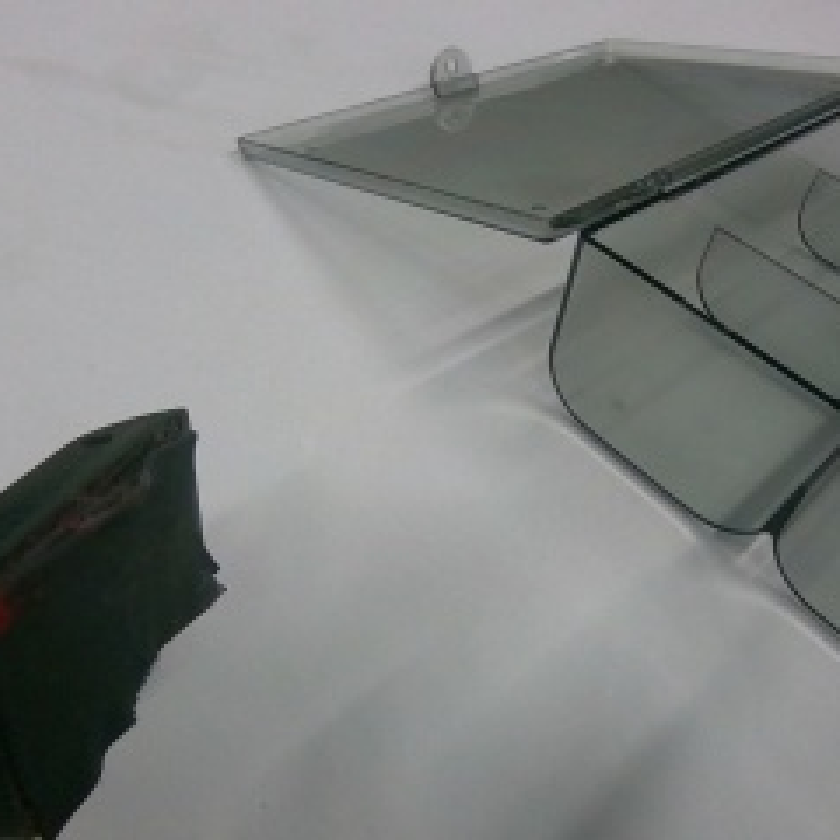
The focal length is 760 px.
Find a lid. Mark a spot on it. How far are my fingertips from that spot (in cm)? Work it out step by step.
Where the fingertips would meet: at (551, 471), depth ≈ 11.4 cm
Lid: at (638, 110), depth ≈ 27.8 cm
Ahead = object depth - fingertip depth = 27.8 - 11.4 = 16.4 cm
Right of the fingertips ≈ 4.6 cm
Down from the fingertips ≈ -12.2 cm
Distance = sqrt(ahead^2 + right^2 + down^2) = sqrt(16.4^2 + 4.6^2 + (-12.2)^2) = 21.0 cm
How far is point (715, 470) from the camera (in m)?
0.152
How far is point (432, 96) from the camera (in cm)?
27.5
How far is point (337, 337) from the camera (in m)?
0.183
